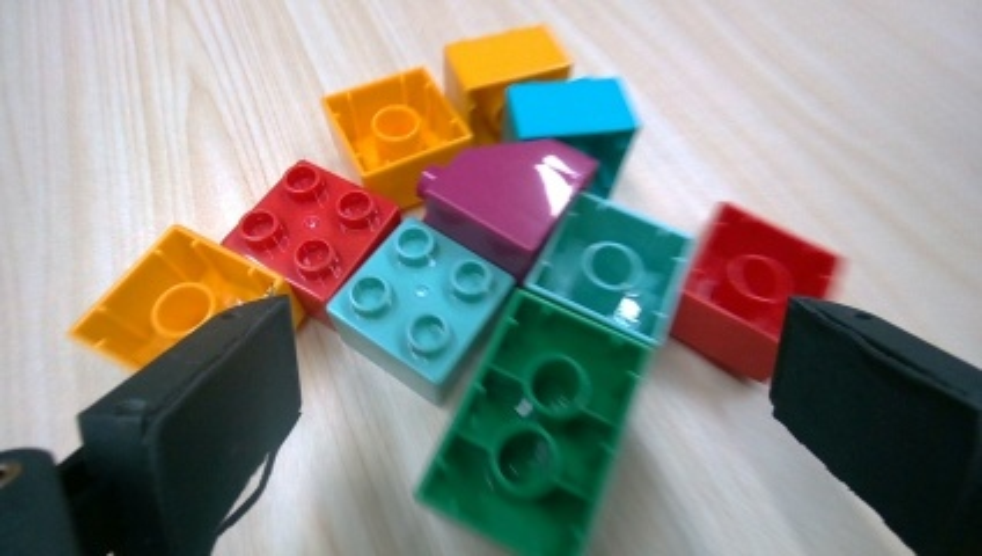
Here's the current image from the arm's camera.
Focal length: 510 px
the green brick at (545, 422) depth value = 104 mm
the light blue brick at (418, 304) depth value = 115 mm
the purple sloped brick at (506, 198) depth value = 116 mm
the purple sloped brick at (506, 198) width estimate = 30 mm
